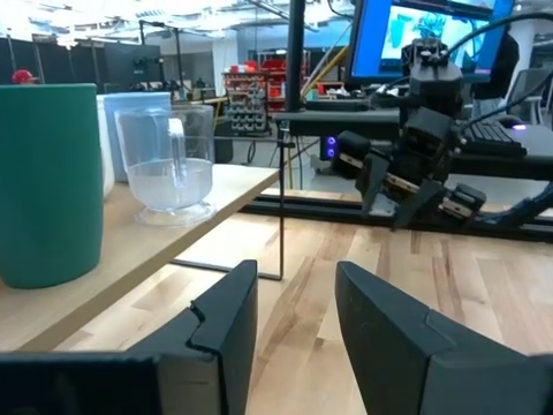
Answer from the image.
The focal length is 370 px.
Q: remaining gripper advance to the green mug at (x=19, y=179)?
A: Something like 2.7 inches.
Q: Side of the green mug at (x=19, y=179) with respect to the end effector: left or right?
A: Left, no doubt.
Q: camera view, up or down, to get the fingers pointed at the green mug at (x=19, y=179)
A: It has to go up to point at the green mug at (x=19, y=179).
